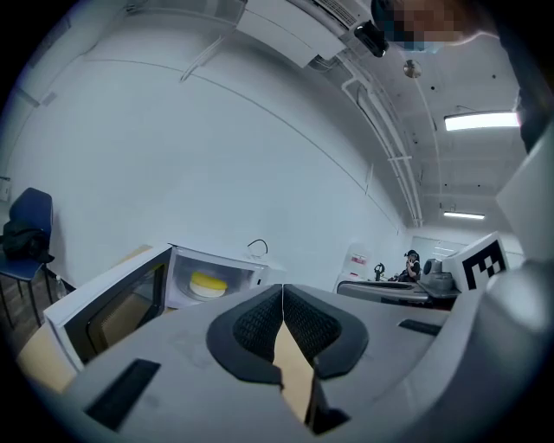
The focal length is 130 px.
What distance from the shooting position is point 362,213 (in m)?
1.750

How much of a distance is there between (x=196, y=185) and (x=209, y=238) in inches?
14.28

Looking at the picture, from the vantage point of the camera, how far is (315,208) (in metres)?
1.280

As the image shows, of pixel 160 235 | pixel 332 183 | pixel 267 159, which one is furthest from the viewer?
pixel 332 183

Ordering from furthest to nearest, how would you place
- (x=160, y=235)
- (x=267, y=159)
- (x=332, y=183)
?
(x=332, y=183) > (x=267, y=159) > (x=160, y=235)

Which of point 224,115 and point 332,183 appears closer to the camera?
point 224,115

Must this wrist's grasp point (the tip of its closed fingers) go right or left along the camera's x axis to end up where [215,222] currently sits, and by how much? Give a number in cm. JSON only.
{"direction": "left", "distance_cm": 44.0}

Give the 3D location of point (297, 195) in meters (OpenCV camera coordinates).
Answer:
(0.165, -0.227, 1.159)

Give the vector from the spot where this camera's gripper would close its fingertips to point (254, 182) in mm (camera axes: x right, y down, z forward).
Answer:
(-196, -334, 843)

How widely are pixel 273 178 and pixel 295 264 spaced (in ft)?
2.646

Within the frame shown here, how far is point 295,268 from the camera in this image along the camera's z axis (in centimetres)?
121.0

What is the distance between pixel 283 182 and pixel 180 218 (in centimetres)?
81.9

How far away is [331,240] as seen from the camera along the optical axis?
1.437m

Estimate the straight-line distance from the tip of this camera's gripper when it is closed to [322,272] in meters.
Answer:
1.489

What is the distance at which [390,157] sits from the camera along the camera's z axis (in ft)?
4.934

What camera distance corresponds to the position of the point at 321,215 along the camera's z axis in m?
1.327

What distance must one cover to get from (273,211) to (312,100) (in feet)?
4.566

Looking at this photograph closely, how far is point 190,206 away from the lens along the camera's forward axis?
2.454 feet

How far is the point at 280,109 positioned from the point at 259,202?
2.988ft

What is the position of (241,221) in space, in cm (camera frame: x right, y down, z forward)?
(-27.1, 1.3, 93.3)

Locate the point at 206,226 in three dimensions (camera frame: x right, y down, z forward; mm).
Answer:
(-488, 41, 812)

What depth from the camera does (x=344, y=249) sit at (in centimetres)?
157.7

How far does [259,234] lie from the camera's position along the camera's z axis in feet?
3.307

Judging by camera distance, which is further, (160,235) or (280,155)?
(280,155)

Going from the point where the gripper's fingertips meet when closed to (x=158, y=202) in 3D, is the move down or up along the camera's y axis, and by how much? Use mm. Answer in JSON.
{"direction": "up", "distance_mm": 167}

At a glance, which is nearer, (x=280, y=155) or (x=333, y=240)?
(x=280, y=155)

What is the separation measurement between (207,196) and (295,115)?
1.130m
